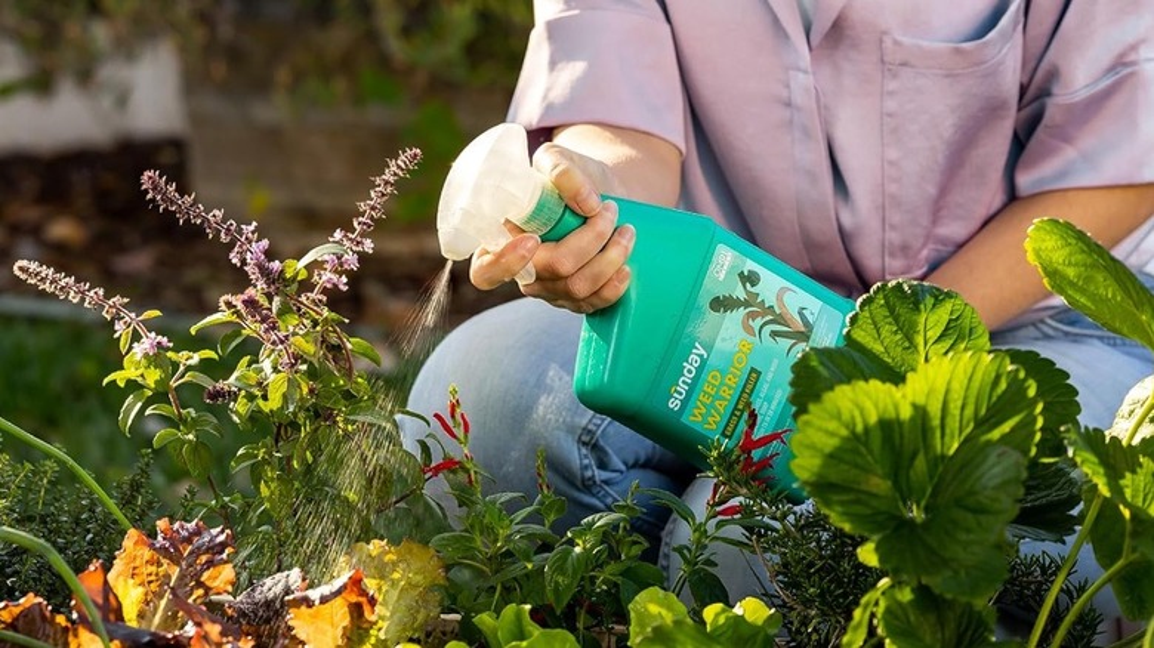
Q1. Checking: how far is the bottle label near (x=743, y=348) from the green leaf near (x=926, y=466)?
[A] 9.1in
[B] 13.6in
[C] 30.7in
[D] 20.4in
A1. [B] 13.6in

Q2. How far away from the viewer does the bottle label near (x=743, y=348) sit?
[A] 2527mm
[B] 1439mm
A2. [B] 1439mm

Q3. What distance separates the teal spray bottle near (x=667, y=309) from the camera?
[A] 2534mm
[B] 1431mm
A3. [B] 1431mm

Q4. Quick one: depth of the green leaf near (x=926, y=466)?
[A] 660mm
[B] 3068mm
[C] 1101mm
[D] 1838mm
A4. [C] 1101mm

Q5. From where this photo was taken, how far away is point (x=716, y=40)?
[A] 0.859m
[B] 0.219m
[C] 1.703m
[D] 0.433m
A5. [C] 1.703m

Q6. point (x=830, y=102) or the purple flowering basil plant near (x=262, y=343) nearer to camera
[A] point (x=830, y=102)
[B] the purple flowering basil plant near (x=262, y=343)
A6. [B] the purple flowering basil plant near (x=262, y=343)

